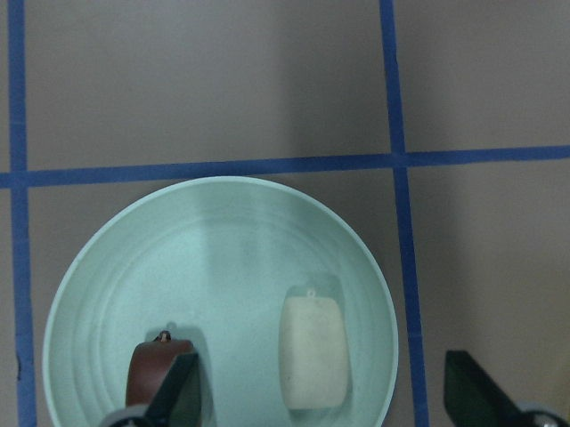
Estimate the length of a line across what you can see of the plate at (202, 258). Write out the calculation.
Actual span ≈ 19.0 cm
Edge pixels: (53, 302), (391, 302)
Apparent span = 391 − 53 = 338 px
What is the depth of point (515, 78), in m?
0.294
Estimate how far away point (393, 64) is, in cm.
28.3
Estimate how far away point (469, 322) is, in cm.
28.0
